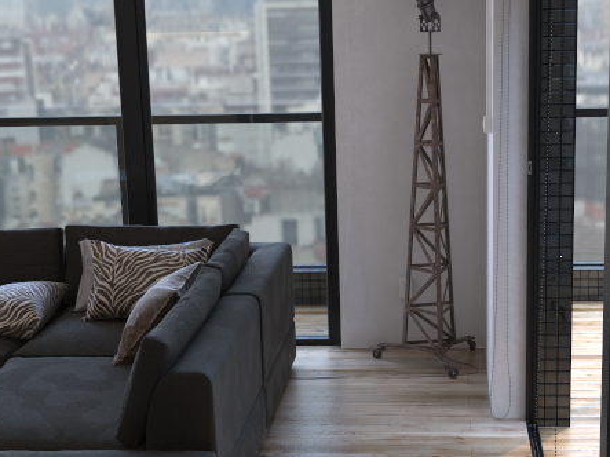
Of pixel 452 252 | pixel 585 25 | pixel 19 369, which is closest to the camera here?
pixel 19 369

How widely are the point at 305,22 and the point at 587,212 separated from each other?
2068 millimetres

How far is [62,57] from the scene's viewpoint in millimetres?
5848

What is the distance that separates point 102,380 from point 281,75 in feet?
6.59

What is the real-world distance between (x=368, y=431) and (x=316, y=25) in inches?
77.8

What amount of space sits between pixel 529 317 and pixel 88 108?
2411mm

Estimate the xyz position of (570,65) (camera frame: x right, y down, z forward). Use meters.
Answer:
(0.99, -0.61, 4.54)

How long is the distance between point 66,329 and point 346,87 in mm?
1708

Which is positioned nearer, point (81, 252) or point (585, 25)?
point (81, 252)

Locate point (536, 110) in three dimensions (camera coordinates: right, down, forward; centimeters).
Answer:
(87, -44, 459)

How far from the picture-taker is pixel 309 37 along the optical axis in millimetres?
5702

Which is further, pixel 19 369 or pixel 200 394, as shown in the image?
pixel 19 369

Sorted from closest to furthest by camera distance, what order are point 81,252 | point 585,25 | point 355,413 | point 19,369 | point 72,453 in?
1. point 72,453
2. point 19,369
3. point 355,413
4. point 81,252
5. point 585,25

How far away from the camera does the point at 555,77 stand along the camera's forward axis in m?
4.55

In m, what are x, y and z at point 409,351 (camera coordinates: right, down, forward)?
(0.50, 0.59, 5.79)

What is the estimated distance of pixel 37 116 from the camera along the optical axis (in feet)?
19.4

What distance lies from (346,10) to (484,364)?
1729mm

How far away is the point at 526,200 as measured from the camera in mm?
4656

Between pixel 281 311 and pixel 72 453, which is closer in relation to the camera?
pixel 72 453

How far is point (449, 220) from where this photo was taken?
5.71 meters

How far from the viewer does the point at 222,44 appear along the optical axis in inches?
226

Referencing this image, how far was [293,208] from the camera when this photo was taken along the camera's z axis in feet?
19.2

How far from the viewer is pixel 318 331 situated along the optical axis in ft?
19.6
